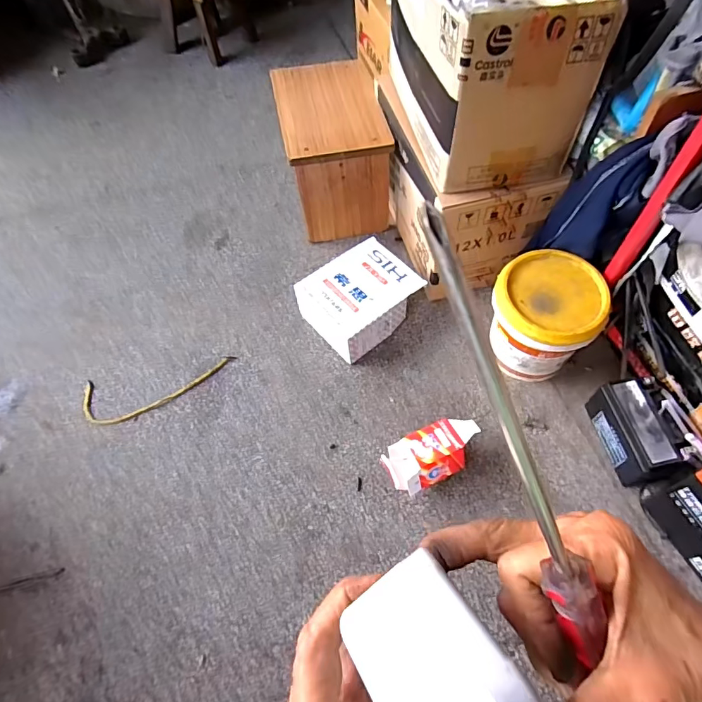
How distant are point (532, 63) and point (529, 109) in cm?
6.4

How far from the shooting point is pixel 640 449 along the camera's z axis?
2.114 ft

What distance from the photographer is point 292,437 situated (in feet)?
2.582

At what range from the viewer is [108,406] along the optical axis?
0.836 m

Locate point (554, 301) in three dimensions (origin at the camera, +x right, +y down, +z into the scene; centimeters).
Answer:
(31.8, -7.6, 69.4)

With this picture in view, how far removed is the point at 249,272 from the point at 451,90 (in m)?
0.540

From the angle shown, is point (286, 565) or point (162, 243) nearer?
point (286, 565)

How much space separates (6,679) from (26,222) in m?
0.901

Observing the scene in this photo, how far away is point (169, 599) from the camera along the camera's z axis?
0.665m

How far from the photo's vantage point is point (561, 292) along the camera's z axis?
2.304 feet

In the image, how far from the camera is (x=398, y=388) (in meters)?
0.821

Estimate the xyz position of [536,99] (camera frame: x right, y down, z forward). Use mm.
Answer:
(254, -342, 620)

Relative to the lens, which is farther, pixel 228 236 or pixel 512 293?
pixel 228 236

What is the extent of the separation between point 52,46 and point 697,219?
6.000 ft

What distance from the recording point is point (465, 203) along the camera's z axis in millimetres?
728

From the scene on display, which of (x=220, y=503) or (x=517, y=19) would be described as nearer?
(x=517, y=19)

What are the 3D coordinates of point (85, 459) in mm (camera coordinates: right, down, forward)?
(-438, 181, 786)

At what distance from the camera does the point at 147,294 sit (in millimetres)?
963

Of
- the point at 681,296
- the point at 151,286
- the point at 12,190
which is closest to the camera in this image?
the point at 681,296

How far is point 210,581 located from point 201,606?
0.108 feet

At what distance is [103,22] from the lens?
148.4cm

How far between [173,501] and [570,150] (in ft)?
2.758

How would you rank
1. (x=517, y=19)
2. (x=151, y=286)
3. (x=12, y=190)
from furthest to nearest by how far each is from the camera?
(x=12, y=190) → (x=151, y=286) → (x=517, y=19)
